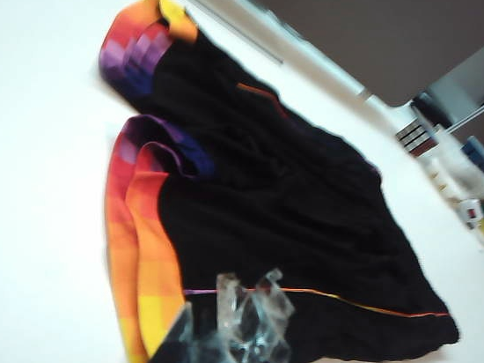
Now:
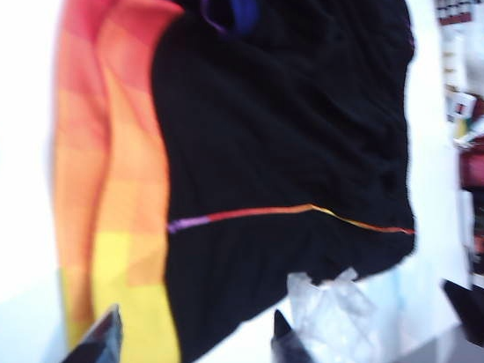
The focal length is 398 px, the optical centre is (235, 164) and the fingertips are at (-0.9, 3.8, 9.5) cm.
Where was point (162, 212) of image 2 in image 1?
[179, 283]
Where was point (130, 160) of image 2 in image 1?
[152, 253]
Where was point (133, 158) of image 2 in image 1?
[153, 251]
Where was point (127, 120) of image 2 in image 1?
[146, 231]
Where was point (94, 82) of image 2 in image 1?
[126, 215]
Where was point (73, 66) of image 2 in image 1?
[114, 210]
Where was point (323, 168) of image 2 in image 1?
[314, 261]
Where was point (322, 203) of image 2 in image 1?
[325, 289]
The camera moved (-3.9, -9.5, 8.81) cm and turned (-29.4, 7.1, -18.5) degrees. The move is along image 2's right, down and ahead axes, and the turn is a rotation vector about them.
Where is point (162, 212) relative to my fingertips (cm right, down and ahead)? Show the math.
In image 1: (179, 283)
Lens distortion: small
With the camera's turn undone = (179, 283) rotated by (29.4, -7.1, 18.5) degrees = (126, 45)
Parallax in y = 45 − 212 = -167 px
Pixels from centre = 45 − 164 = -119 px
Depth = (focal length × move down − pixels from centre × move ahead) ÷ parallax = (398 × (-9.5) − (-119) × 8.81) ÷ (-167) = (-3781 − (-1048.39)) ÷ (-167) = -2732.61 ÷ (-167) = 16.4 cm
Right of the camera = (x − centre x) × depth ÷ focal length = (162 − 235) × 16.4 ÷ 398 = -3.0 cm
Down from the camera = (y − centre y) × depth ÷ focal length = (212 − 164) × 16.4 ÷ 398 = 2.0 cm
Offset = (right, down, depth) − fingertips = (-3.0, 2.0, 16.4) − (-0.9, 3.8, 9.5) = (-2.1, -1.8, 6.9) cm
Would the fingertips close on that exact spot? no
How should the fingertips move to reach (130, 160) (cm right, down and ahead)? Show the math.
In image 1: (152, 253)
Lens distortion: small
With the camera's turn undone = (152, 253) rotated by (29.4, -7.1, 18.5) degrees = (103, 4)
Parallax in y = 4 − 160 = -156 px
Pixels from centre = 4 − 164 = -160 px
Depth = (focal length × move down − pixels from centre × move ahead) ÷ parallax = (398 × (-9.5) − (-160) × 8.81) ÷ (-156) = (-3781 − (-1409.6)) ÷ (-156) = -2371.4 ÷ (-156) = 15.2 cm
Right of the camera = (x − centre x) × depth ÷ focal length = (130 − 235) × 15.2 ÷ 398 = -4.0 cm
Down from the camera = (y − centre y) × depth ÷ focal length = (160 − 164) × 15.2 ÷ 398 = -0.2 cm
Offset = (right, down, depth) − fingertips = (-4.0, -0.2, 15.2) − (-0.9, 3.8, 9.5) = (-3.1, -4.0, 5.7) cm
Would the fingertips close on that exact spot? no
